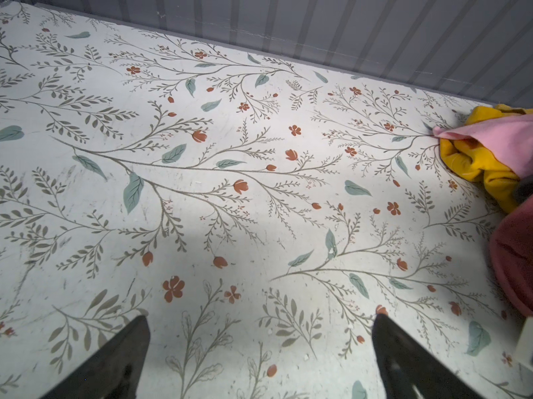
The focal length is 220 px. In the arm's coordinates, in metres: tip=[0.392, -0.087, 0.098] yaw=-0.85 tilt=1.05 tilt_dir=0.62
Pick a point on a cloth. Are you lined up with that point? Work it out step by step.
Cloth: at (523, 139)
Spot straight below the gripper: (238, 340)
Gap right in the image ≈ 0.319 m
Gap up in the image ≈ 0.188 m
Image right, in the arm's axes = (cos(yaw), sin(yaw)) = (cos(-0.85), sin(-0.85)) = (0.660, -0.751)
Image up, in the arm's axes = (-sin(yaw), cos(yaw)) = (0.751, 0.660)
Move = gap right * image right + gap up * image up = 0.319 * (0.660, -0.751) + 0.188 * (0.751, 0.660) = (0.352, -0.115) m
New position = tip + move = (0.392, -0.087) + (0.352, -0.115) = (0.744, -0.202) m
Distance to move = sqrt(0.352^2 + (-0.115)^2) = 0.370 m
Lined up (within 0.02 m)? 0.370 >= 0.02, so no
